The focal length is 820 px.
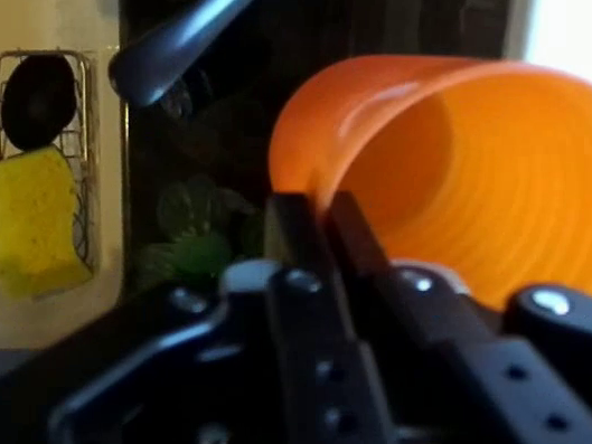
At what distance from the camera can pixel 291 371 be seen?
0.328 feet

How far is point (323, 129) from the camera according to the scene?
0.187 m

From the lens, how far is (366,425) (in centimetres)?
9.2

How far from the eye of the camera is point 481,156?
230 mm

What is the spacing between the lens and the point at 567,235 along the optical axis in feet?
0.711

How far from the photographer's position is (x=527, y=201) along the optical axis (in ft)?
0.734

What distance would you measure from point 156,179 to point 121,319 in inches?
18.74

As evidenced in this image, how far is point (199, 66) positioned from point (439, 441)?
0.353 metres

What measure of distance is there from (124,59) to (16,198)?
0.402 metres

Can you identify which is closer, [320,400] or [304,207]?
[320,400]

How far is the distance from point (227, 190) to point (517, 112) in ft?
1.275

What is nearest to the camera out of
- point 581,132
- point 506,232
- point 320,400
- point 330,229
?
point 320,400

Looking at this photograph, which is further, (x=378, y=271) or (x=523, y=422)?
(x=378, y=271)

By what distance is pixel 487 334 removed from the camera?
115mm

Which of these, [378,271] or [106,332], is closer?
[106,332]

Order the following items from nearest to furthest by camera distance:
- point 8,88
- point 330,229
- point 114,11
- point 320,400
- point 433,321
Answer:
point 320,400, point 433,321, point 330,229, point 114,11, point 8,88

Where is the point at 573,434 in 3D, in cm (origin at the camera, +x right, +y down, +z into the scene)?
(2.9, 2.2, 9.4)

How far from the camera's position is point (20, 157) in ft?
2.004

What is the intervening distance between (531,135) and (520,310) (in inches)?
3.86

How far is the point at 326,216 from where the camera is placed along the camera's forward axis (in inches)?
6.39

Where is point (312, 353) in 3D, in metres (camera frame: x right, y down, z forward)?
(0.002, 0.016, 0.104)

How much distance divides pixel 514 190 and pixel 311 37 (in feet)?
1.205

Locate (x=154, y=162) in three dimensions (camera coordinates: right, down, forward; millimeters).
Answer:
(-101, -42, 578)
